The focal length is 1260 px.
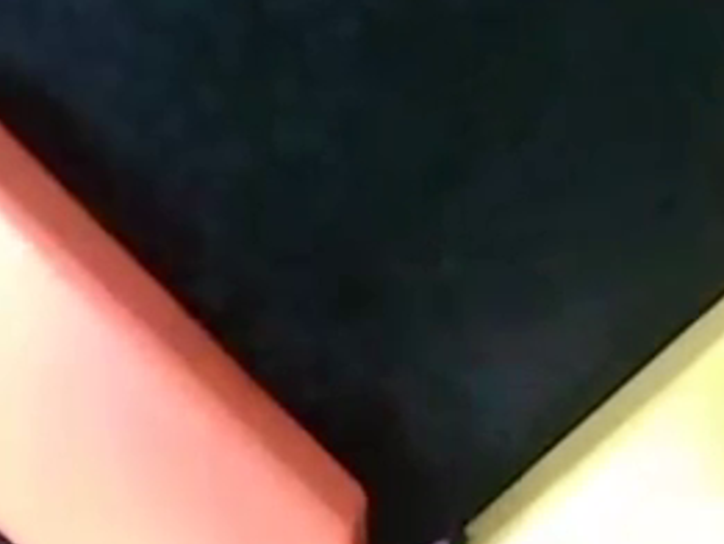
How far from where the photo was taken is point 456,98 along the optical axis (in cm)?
10.9

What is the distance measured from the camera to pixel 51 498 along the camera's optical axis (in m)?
0.126

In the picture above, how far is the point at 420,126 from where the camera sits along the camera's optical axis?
11.0cm

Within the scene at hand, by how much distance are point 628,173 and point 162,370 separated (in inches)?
1.77

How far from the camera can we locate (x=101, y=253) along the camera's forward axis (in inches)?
4.59

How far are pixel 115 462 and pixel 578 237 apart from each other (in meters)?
0.048

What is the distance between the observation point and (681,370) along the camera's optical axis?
0.365ft

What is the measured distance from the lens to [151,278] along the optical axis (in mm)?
119

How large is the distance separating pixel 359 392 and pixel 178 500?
2.0 cm

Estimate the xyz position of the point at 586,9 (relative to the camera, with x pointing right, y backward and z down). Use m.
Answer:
(0.018, -0.104, -0.021)

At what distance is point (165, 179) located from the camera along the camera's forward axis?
0.378 ft

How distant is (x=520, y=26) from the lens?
0.106 meters

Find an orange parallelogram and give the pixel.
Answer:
(109, 439)

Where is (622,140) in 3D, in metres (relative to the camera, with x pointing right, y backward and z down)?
(0.022, -0.108, -0.011)
